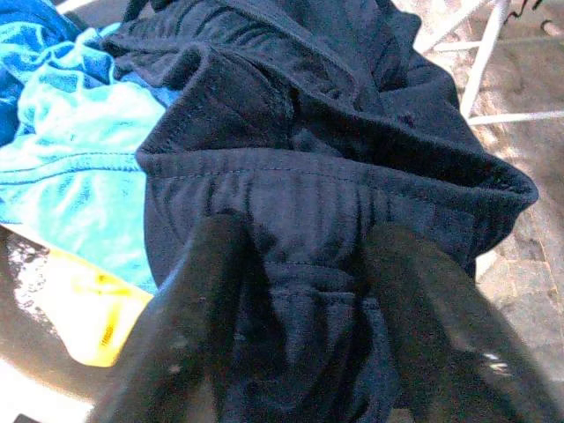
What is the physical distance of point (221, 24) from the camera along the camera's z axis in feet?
0.480

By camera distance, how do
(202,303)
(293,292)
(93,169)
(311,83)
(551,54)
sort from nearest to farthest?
1. (202,303)
2. (293,292)
3. (311,83)
4. (93,169)
5. (551,54)

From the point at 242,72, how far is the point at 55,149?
0.105 m

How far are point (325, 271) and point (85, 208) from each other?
116 millimetres

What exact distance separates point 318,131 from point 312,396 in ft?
0.282

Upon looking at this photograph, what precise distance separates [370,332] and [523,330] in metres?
0.766

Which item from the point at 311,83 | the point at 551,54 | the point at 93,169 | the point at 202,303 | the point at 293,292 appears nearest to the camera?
the point at 202,303

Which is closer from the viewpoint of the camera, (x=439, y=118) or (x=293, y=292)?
(x=293, y=292)

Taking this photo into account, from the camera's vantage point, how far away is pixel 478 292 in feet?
0.214

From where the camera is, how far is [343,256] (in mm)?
103

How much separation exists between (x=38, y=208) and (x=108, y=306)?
0.059 metres

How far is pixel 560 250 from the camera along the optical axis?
2.445 ft

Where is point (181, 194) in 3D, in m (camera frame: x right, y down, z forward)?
(-0.032, -0.006, 0.111)

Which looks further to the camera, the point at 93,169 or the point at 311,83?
the point at 93,169

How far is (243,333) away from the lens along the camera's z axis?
10.1 centimetres

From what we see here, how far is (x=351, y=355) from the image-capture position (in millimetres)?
102

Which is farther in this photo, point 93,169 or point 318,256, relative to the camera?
point 93,169

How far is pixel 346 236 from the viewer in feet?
0.331

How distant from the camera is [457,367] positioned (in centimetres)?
5.6

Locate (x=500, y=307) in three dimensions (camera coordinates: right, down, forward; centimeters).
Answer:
(43.7, 19.0, 70.8)

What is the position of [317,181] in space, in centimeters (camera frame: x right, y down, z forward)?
(1.0, -0.9, 10.2)

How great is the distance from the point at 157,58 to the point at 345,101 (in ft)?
0.305

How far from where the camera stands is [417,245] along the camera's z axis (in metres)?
0.082
